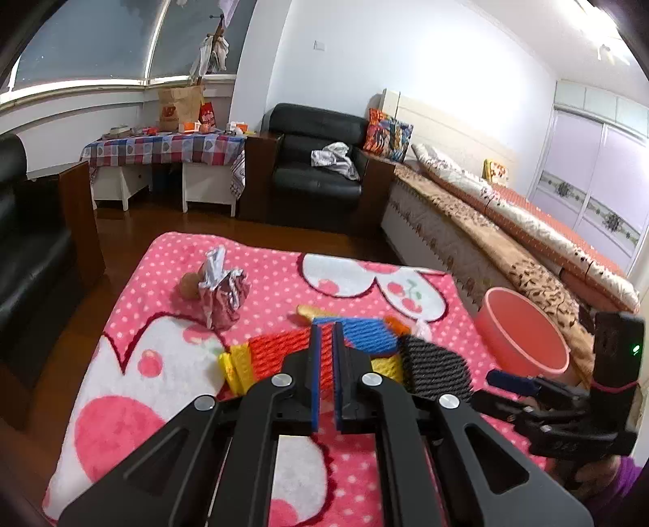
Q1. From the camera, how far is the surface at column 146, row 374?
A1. 0.18 meters

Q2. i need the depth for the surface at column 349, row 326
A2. 0.25 meters

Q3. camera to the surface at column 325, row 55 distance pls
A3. 1.50 meters

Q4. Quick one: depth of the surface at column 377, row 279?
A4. 0.39 meters

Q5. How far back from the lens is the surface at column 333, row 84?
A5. 1.66 meters

